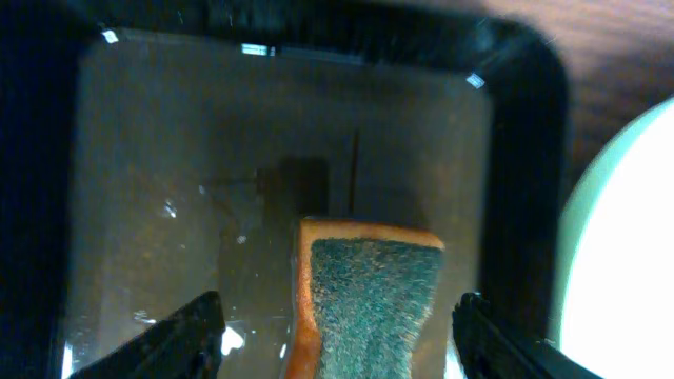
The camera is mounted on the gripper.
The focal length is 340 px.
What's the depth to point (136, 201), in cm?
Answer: That's 13.7 cm.
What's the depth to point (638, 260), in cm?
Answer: That's 14.6 cm.
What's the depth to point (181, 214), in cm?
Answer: That's 13.9 cm.
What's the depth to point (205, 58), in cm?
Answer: That's 13.8 cm.
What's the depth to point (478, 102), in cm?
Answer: That's 15.4 cm.
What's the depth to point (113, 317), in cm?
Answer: That's 13.7 cm.
